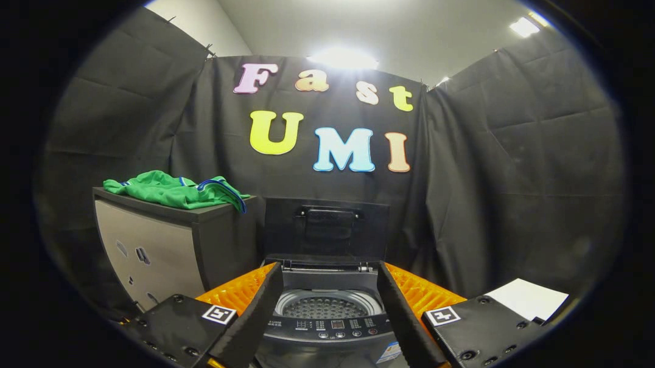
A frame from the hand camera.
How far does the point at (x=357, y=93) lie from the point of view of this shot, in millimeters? 1211mm, roughly.
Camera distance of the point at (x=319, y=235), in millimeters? The camera is 537mm from the point at (x=319, y=235).
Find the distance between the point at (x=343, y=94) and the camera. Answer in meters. The point at (x=343, y=94) sits about 1.190m away.
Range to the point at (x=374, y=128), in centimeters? The depth is 119.1cm.
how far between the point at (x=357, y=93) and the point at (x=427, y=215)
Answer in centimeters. Around 99.2cm.
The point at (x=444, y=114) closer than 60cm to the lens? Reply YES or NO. NO.
